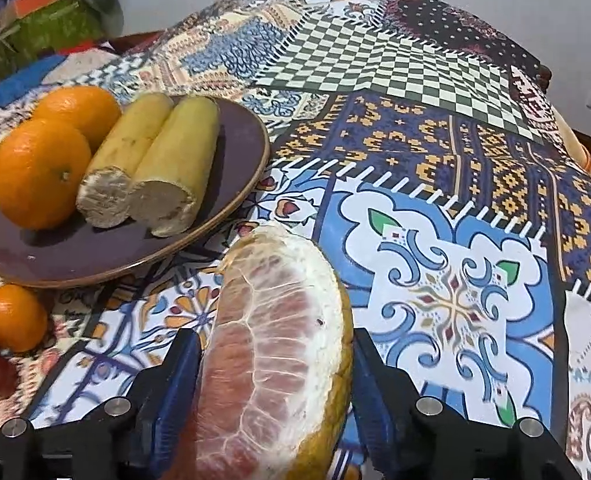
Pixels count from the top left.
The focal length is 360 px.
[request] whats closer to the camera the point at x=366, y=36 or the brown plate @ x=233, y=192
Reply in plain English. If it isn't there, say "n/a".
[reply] From the camera's viewpoint, the closer of the point at x=366, y=36 and the brown plate @ x=233, y=192 is the brown plate @ x=233, y=192.
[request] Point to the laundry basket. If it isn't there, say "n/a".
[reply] n/a
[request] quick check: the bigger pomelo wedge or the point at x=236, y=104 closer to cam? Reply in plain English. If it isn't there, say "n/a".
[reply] Out of the bigger pomelo wedge and the point at x=236, y=104, closest to the camera is the bigger pomelo wedge.
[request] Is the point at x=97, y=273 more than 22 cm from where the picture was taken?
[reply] No.
